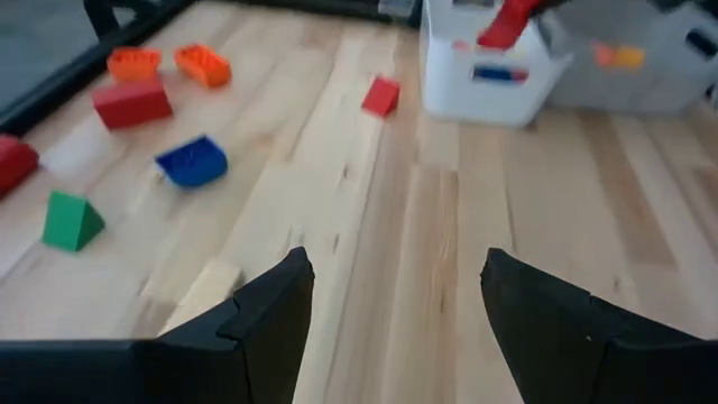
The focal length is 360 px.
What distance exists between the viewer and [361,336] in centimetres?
23.3

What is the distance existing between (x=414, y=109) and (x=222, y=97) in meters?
0.210

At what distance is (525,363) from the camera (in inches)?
3.21

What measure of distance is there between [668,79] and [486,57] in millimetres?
221

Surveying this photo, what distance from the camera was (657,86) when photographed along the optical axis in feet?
1.290

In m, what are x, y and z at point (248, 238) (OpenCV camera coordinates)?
(-0.086, 0.025, 0.276)

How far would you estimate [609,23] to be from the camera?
46.8 centimetres

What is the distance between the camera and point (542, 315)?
7.4 centimetres

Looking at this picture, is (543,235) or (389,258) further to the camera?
(543,235)

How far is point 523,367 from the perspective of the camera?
0.083 meters

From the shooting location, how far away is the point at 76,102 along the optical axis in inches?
14.54

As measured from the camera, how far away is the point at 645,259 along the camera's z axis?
28.7 cm

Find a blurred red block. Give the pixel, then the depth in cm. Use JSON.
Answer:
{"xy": [511, 20], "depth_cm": 33.5}

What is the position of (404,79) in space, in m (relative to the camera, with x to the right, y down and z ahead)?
(0.052, -0.155, 0.444)

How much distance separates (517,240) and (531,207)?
43 mm

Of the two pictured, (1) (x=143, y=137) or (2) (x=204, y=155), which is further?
(1) (x=143, y=137)

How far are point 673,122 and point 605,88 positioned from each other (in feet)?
0.343
